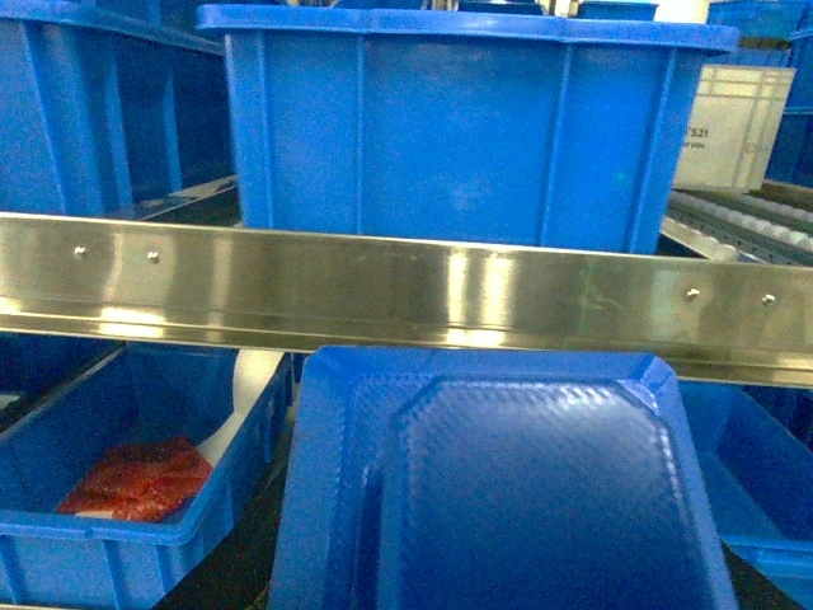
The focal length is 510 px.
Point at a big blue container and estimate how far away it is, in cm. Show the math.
Position in the image: (526, 130)
Endpoints: (231, 113), (681, 139)
Size in the image = √((681 - 231)² + (139 - 113)²) = 451 px
Actual size ≈ 30.6 cm
Depth = focal length × actual size / size in the image = 510 × 30.6 / 451 = 34.6 cm
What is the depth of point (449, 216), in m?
0.372
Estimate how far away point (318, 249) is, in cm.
36.5
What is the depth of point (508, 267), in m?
0.369
